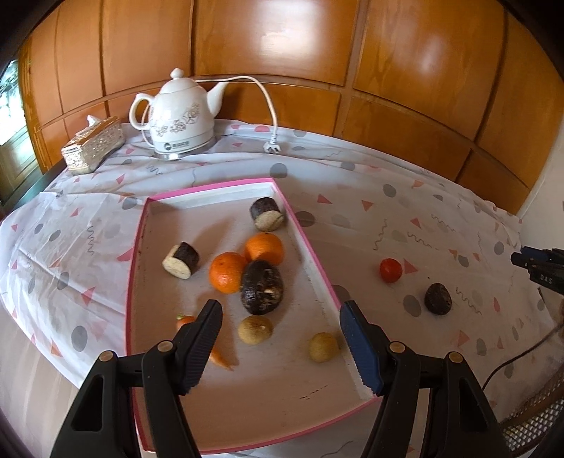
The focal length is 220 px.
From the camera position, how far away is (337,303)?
18.0 cm

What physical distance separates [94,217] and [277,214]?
30.7cm

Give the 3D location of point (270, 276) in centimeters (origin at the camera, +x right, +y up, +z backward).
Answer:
(-0.8, -2.6, -18.5)

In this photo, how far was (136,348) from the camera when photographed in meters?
0.14

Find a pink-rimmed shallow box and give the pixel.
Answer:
[310, 242]

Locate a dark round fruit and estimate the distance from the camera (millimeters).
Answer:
(437, 299), 208 millimeters

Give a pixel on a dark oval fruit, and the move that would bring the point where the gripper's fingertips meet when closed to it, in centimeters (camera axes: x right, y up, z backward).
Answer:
(262,287), offset (-1.4, 0.0, -4.5)

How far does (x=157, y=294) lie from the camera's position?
0.20m

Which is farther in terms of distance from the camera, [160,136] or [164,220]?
[160,136]

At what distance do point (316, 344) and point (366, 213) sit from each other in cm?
23.8

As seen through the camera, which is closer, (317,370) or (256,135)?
(317,370)

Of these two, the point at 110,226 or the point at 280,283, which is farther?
the point at 110,226

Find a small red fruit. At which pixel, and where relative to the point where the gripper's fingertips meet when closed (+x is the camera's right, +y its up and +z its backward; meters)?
(390, 270), offset (0.131, 0.006, -0.100)

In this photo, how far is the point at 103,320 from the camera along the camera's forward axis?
164mm

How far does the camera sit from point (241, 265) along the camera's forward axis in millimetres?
191

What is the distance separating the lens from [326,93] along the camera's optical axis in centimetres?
39.0

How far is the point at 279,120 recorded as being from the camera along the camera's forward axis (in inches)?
18.08

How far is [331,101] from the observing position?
404mm

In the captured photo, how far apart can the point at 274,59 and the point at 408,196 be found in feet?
1.35

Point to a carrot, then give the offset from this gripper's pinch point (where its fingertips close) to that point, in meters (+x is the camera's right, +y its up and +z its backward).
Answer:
(219, 357), offset (-0.050, -0.057, -0.027)

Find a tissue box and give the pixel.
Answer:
(93,144)

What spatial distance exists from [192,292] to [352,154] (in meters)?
0.43

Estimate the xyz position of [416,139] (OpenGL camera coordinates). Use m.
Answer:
(0.337, 0.262, -0.410)
